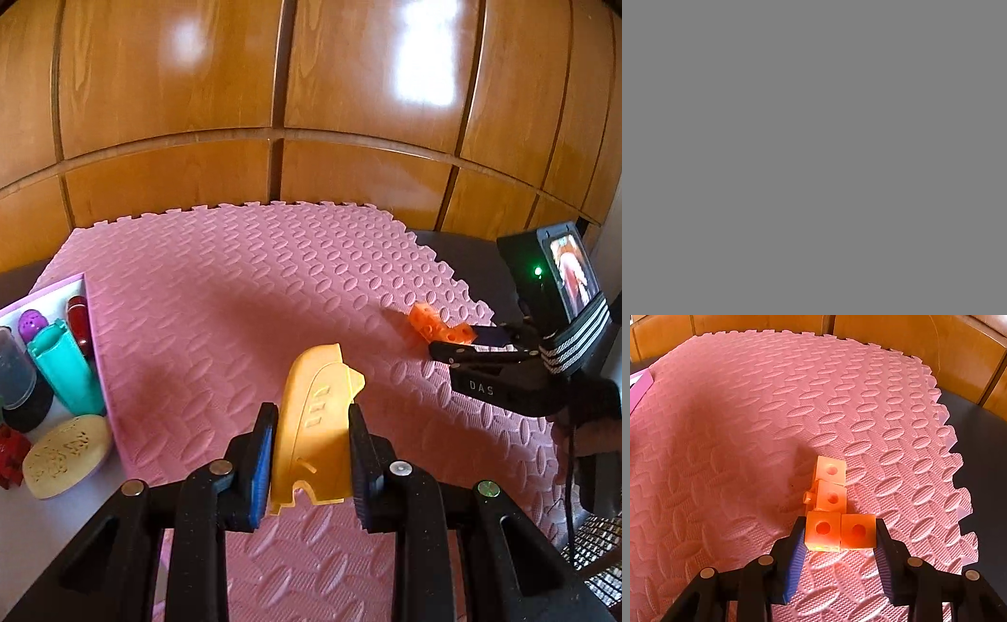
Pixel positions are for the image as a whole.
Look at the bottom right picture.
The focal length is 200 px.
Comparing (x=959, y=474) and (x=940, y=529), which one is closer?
(x=940, y=529)

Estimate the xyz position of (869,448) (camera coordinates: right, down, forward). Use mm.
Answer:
(46, -18, 174)

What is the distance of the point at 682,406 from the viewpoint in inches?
7.80

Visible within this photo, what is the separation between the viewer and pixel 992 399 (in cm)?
31.8

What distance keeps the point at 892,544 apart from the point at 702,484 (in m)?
0.14

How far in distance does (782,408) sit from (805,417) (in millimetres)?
28

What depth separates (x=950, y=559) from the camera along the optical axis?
116 millimetres

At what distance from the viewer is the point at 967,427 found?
9.17 inches

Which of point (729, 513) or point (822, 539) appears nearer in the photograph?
point (822, 539)

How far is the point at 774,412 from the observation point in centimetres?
19.4

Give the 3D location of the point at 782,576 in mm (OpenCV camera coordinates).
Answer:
(-16, 44, 72)

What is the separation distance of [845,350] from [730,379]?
0.642ft

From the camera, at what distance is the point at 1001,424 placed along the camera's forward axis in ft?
0.93

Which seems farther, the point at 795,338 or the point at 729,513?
the point at 795,338

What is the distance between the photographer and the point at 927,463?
168 millimetres

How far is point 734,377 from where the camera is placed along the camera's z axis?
233mm

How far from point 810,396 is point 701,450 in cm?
12.8
